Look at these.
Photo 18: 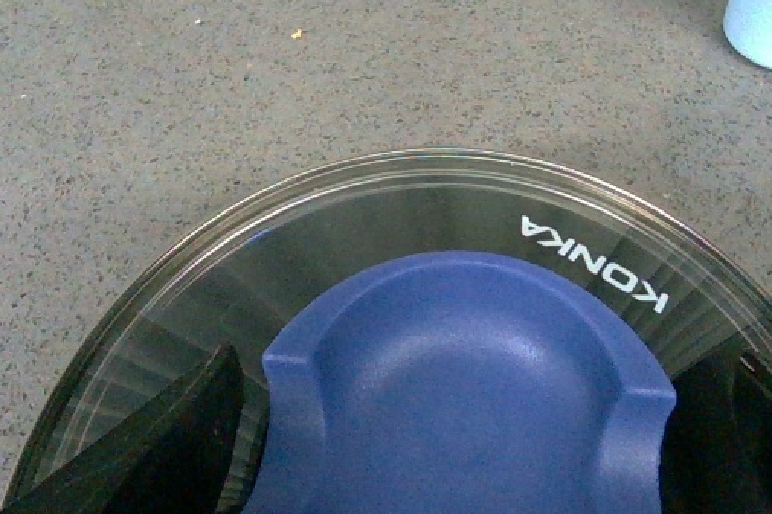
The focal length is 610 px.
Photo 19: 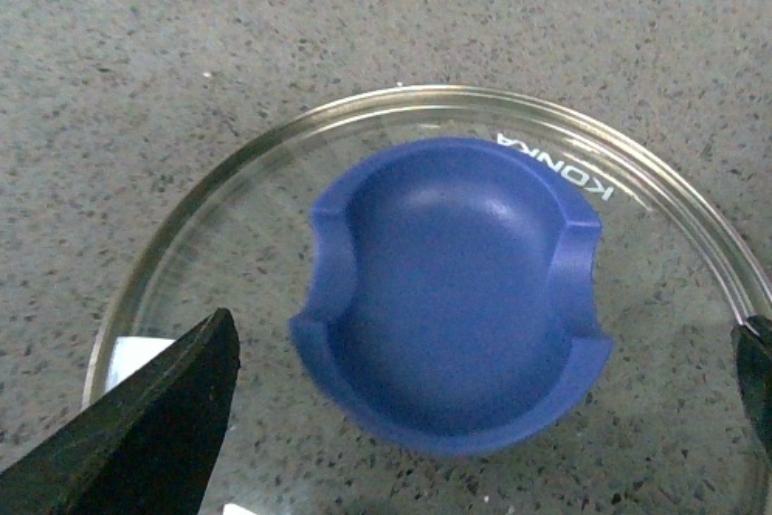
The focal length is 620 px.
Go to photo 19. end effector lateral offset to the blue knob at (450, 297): Left: 0.4 cm.
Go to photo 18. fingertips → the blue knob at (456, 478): 2.3 cm.
